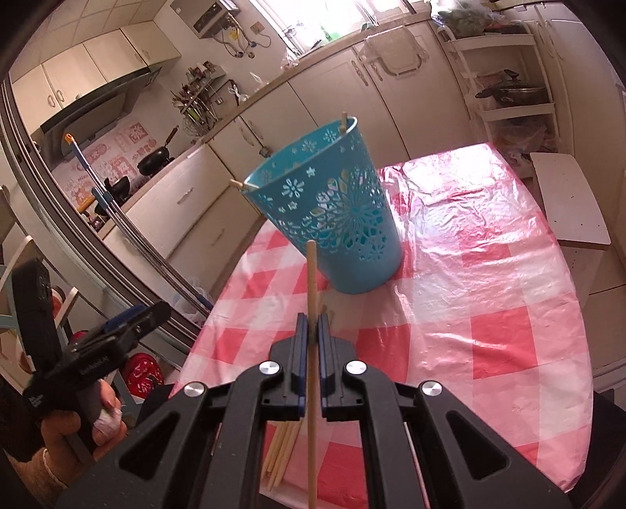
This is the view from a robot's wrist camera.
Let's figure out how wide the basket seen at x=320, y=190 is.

100 mm

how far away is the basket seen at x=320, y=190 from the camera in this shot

175 mm

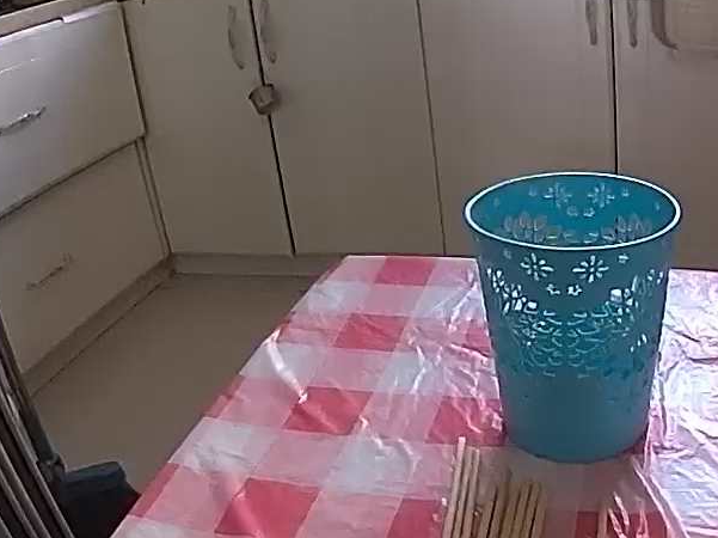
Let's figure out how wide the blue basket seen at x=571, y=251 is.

108 mm

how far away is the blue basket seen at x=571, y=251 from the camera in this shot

385 mm

